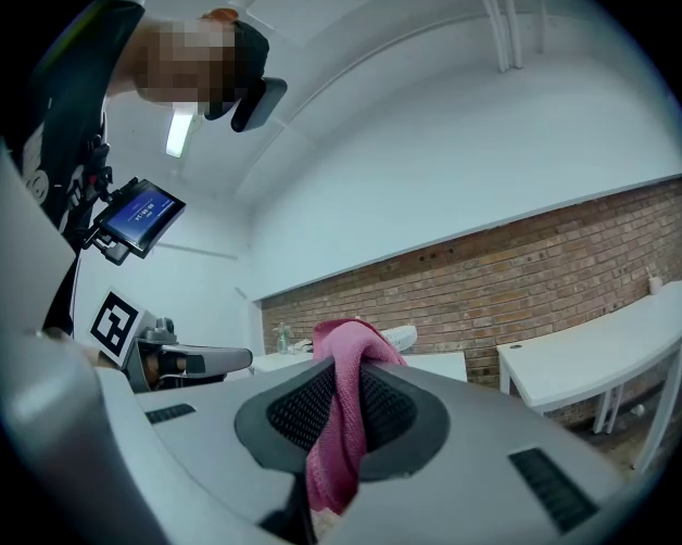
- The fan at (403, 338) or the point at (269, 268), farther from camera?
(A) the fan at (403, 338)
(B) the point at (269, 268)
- B
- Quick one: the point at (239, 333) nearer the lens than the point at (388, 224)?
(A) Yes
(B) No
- B
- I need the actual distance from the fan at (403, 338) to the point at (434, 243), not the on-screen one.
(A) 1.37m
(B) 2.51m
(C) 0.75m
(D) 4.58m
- C
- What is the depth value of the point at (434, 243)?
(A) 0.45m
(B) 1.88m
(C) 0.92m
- C
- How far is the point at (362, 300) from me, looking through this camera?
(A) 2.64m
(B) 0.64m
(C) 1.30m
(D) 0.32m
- C
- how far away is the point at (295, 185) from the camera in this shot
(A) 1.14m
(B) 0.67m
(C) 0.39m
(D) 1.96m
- D
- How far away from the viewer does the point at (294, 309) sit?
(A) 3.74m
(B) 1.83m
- B
